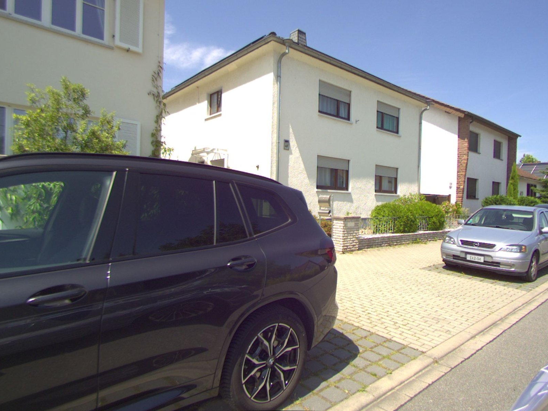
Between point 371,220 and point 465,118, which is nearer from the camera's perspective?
point 371,220

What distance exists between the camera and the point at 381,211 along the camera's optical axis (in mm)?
11435

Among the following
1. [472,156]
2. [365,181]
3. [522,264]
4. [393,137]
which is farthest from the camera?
[472,156]

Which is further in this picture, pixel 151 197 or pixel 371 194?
pixel 371 194

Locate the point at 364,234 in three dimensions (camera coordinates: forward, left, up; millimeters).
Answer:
(11000, -2956, -917)

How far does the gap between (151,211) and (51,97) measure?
4.43 metres

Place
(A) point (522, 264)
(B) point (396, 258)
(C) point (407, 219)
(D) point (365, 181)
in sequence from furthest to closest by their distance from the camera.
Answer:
(D) point (365, 181)
(C) point (407, 219)
(B) point (396, 258)
(A) point (522, 264)

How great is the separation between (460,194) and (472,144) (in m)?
4.14

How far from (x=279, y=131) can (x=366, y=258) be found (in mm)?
5207

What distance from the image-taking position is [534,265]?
6.51 metres

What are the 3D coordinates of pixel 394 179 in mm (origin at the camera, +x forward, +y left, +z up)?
(16656, -5935, 1222)

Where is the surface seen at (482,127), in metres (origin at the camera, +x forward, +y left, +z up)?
(22.36, -13.86, 4.96)

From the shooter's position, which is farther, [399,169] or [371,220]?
[399,169]

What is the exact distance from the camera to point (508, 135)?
25.7 m

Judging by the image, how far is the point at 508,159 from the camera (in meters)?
25.8

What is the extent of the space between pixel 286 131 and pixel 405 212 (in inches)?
188

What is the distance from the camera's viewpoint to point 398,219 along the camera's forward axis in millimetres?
10965

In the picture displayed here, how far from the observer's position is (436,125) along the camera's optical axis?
70.0ft

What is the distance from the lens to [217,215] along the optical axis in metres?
2.25

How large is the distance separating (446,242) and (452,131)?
15869 mm

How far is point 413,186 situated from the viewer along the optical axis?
56.4 feet

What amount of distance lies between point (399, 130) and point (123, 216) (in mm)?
16469

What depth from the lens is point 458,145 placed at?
66.8 feet
